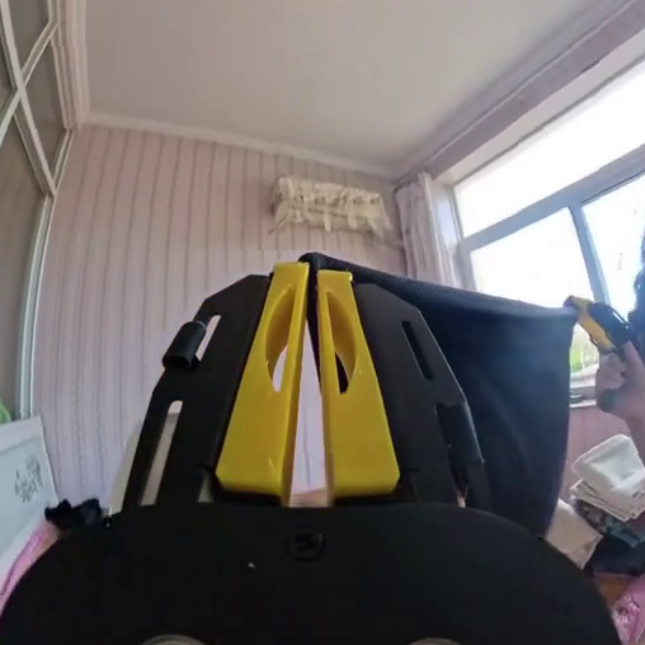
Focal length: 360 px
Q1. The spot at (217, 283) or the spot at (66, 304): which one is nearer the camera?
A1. the spot at (66, 304)

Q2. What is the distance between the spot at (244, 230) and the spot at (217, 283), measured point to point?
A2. about 1.4 feet

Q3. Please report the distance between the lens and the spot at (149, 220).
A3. about 6.9 feet

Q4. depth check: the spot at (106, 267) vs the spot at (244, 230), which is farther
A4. the spot at (244, 230)

